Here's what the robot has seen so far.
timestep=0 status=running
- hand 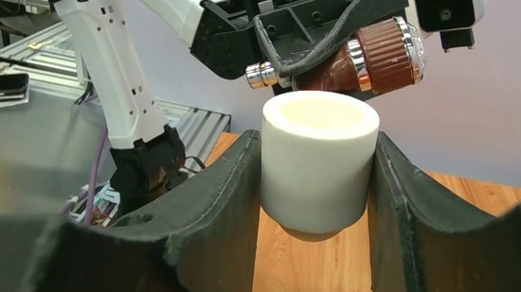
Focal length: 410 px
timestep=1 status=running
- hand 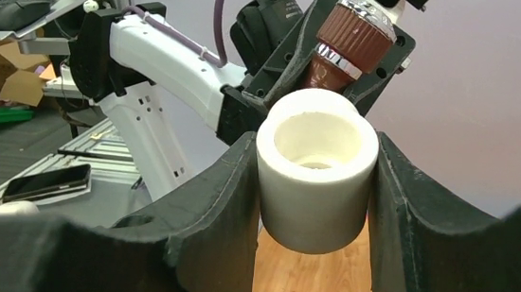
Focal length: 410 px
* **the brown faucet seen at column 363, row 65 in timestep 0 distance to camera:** 207 mm
